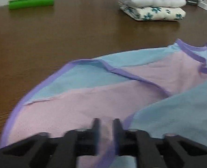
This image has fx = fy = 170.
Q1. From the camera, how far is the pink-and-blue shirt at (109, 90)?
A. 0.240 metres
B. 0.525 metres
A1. A. 0.240 metres

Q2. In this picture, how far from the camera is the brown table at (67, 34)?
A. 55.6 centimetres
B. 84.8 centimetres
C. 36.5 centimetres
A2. C. 36.5 centimetres

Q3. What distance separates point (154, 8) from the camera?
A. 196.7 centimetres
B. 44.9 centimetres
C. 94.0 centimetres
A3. B. 44.9 centimetres

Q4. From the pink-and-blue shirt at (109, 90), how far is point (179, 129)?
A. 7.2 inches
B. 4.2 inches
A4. B. 4.2 inches

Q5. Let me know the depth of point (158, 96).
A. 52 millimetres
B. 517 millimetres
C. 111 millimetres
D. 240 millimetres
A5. D. 240 millimetres

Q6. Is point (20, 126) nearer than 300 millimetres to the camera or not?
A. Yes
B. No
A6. A. Yes

